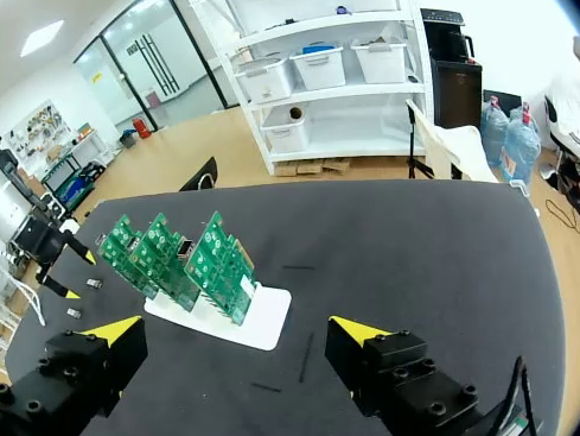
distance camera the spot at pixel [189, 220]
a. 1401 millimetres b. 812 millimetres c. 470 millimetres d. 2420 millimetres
c. 470 millimetres
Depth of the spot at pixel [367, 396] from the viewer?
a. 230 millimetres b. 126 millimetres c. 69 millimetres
c. 69 millimetres
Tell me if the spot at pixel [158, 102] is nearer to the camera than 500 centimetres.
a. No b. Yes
b. Yes
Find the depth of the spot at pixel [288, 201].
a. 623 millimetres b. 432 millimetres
b. 432 millimetres
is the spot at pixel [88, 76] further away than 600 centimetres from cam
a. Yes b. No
b. No
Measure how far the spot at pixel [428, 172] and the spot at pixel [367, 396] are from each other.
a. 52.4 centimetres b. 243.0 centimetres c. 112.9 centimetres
c. 112.9 centimetres
